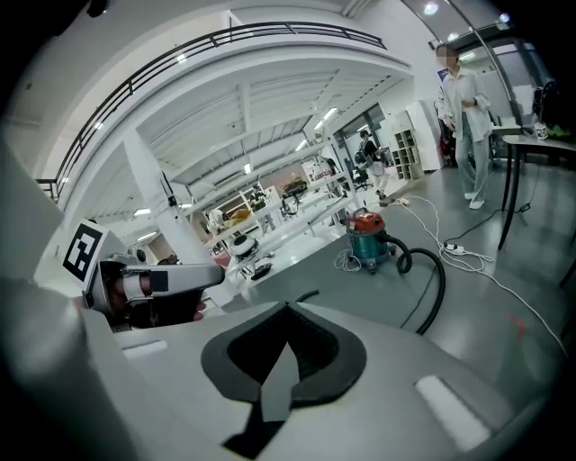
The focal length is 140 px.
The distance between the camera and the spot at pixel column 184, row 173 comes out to 4ft.
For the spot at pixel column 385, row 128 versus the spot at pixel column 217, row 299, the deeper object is the spot at pixel column 385, row 128.
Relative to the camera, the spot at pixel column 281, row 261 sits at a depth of 7ft.
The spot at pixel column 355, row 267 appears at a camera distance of 4ft.
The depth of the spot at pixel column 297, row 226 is 6ft.
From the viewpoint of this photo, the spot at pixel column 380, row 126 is 11ft away.
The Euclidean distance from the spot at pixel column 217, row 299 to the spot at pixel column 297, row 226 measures 4ft.
